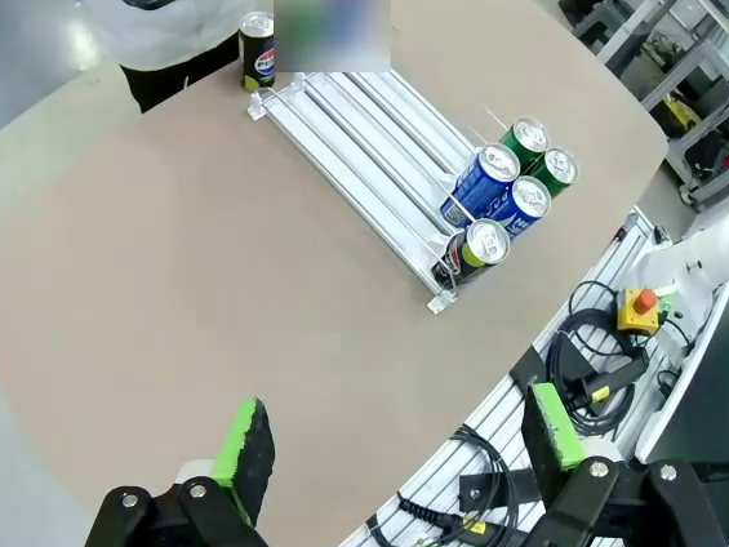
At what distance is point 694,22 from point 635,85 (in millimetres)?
1432

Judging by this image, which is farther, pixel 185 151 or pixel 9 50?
pixel 9 50

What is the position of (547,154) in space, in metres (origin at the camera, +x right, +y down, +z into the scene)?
(0.224, -0.146, 0.530)

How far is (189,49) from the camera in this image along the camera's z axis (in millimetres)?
749

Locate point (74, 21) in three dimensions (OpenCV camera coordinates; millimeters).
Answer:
(-1322, -1153, 1619)

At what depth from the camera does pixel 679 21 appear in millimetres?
2723

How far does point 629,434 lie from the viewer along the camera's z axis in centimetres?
75.7

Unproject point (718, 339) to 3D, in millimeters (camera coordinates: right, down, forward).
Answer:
(763, 143, 798)

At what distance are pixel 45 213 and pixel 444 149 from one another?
56.7cm

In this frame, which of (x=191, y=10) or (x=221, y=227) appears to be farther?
(x=191, y=10)

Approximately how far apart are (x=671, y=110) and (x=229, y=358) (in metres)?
2.35

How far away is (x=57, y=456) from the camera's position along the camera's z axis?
0.43 m

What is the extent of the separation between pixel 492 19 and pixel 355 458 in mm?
816

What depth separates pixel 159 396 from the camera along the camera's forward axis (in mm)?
486

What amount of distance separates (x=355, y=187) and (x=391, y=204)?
0.05 meters

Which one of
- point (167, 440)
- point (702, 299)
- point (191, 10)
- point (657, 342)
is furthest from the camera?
point (657, 342)

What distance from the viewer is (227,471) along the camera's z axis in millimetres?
105

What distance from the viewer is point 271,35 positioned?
0.54 metres

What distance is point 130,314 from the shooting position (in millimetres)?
506

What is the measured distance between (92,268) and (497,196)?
0.50 metres

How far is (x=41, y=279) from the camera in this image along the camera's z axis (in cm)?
48.9

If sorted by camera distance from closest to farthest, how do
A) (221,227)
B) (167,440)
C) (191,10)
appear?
(167,440)
(221,227)
(191,10)

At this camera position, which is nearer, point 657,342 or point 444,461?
point 444,461
